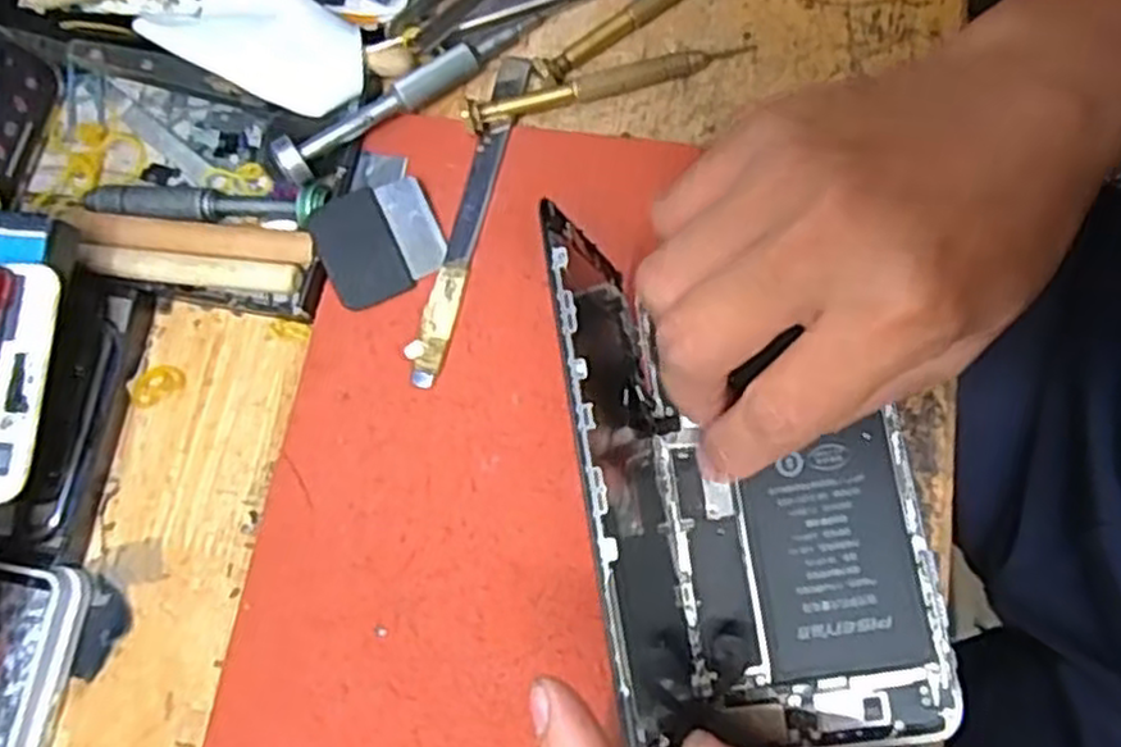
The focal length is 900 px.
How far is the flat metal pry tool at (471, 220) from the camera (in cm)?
33.0
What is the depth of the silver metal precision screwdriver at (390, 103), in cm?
32.7
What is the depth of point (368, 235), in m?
0.32
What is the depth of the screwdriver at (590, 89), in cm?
33.2
